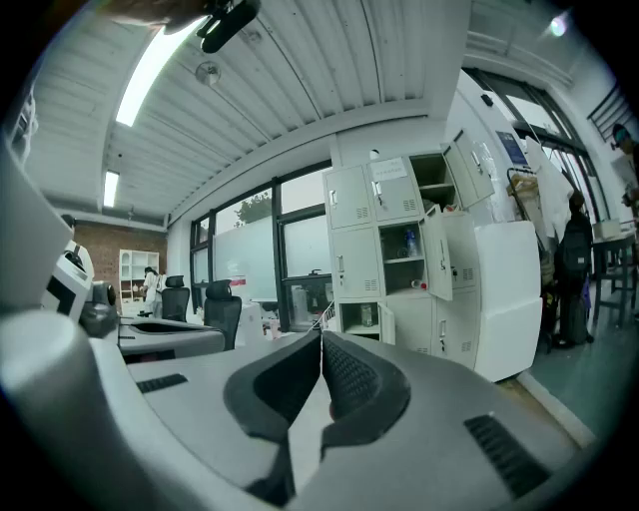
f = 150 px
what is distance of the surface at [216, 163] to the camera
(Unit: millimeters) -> around 1882 mm
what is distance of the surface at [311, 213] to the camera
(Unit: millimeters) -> around 1819 mm
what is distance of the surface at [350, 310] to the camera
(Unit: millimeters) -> around 1091 mm
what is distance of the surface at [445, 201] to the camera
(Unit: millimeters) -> around 912 mm
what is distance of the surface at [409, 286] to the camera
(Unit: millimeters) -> around 1051 mm
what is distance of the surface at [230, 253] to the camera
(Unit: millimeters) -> around 2448 mm
